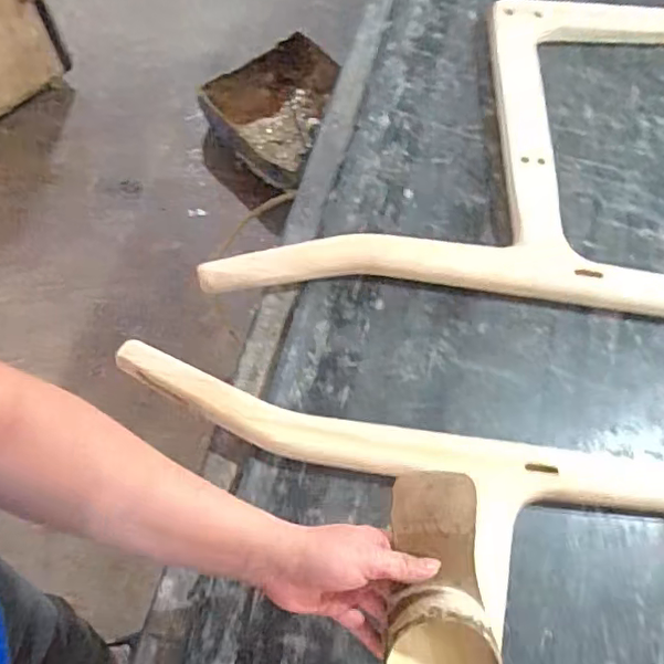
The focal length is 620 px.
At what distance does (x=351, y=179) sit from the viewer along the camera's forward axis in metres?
0.788

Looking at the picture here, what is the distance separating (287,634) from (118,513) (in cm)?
23.6

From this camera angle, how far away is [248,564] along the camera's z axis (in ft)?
1.348

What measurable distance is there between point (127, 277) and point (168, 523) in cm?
119.8

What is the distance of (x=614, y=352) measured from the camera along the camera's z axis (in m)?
0.701

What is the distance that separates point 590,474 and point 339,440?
24.5 centimetres

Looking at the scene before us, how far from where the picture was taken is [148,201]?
5.152 feet

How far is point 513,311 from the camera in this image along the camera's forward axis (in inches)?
28.12

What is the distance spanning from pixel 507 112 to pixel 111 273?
1.021m

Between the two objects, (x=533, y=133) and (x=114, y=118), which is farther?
(x=114, y=118)

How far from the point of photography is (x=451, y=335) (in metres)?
0.699

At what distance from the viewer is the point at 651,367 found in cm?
69.8

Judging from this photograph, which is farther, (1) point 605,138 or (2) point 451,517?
(1) point 605,138

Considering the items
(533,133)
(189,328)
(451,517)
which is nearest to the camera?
(451,517)

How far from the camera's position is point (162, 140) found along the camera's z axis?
5.523ft

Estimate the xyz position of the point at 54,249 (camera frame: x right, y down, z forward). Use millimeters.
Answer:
(-680, -196, 1518)

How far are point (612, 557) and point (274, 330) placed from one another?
1.355 ft

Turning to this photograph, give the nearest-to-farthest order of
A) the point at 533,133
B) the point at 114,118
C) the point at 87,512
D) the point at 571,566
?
the point at 87,512 < the point at 571,566 < the point at 533,133 < the point at 114,118

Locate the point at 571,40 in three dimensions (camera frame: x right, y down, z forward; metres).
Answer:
(0.343, -0.413, 0.937)

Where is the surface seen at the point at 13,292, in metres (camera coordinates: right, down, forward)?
(-0.753, -0.088, 1.455)

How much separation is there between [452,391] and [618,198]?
14.07 inches

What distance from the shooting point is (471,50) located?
918mm

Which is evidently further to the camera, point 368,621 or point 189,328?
point 189,328
